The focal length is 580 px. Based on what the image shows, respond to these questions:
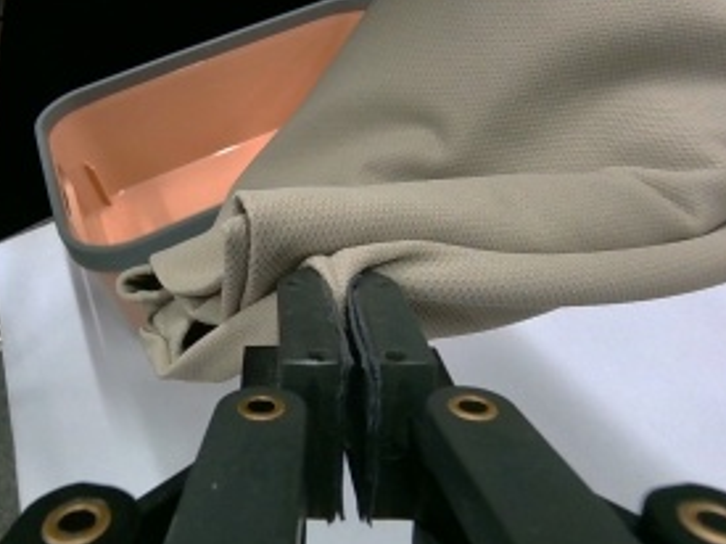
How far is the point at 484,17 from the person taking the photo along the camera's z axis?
15.6 cm

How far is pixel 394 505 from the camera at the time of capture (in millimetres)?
79

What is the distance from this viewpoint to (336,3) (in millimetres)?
441

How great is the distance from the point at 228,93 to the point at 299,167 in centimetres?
30.0

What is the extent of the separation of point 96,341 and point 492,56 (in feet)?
0.960

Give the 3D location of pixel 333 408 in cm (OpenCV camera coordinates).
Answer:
(-0.4, 1.8, 7.8)

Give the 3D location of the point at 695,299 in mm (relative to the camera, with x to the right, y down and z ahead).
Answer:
(172, 15, 325)

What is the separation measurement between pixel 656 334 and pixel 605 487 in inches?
3.61

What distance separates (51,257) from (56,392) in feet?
0.422

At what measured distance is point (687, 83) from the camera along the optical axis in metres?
0.140

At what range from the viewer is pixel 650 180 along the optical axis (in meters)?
0.127

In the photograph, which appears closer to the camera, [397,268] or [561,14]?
[397,268]

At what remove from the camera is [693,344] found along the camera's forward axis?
0.305 metres

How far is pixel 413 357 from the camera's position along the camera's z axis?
79 mm

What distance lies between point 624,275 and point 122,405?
273mm

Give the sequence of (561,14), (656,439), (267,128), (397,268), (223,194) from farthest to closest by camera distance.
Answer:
(267,128), (223,194), (656,439), (561,14), (397,268)

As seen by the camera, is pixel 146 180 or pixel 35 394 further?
pixel 146 180

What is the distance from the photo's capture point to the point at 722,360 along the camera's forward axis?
29.8 cm

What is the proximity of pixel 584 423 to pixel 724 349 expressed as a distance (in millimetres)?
82

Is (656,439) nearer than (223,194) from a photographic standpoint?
Yes

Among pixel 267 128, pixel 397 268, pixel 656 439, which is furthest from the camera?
pixel 267 128

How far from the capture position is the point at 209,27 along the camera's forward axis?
108.7 cm

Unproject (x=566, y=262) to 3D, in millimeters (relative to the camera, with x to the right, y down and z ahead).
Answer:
(39, -2, 118)
